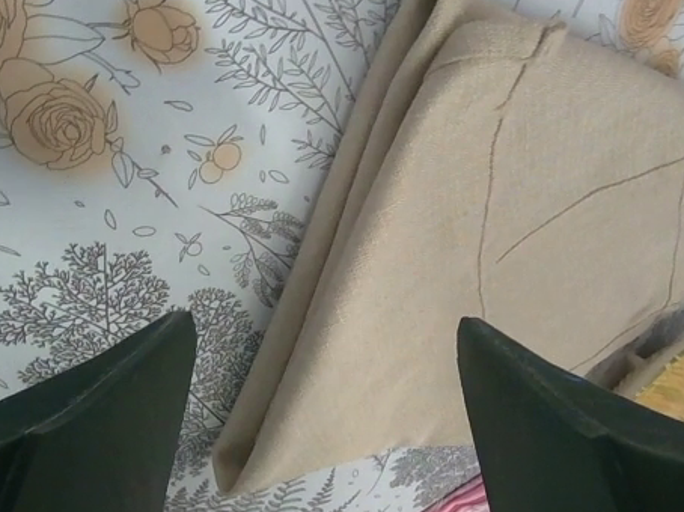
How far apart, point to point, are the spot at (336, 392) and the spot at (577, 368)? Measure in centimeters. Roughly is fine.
24 centimeters
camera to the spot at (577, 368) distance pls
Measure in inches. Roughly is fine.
17 inches
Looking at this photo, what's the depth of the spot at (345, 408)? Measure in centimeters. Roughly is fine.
28 centimeters
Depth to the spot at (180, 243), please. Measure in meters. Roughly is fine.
0.21 meters
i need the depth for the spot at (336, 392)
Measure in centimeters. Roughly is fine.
26 centimeters
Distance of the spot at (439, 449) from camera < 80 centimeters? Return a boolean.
True
